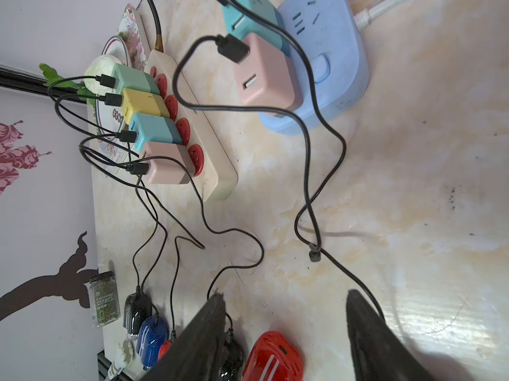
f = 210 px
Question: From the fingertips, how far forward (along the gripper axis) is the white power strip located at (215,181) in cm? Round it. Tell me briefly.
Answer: 15 centimetres or so.

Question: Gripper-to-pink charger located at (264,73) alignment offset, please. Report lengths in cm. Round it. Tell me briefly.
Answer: Adjust 1 centimetre to the left and 9 centimetres up.

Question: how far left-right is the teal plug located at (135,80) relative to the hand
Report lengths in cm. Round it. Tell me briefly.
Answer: 20 centimetres to the left.

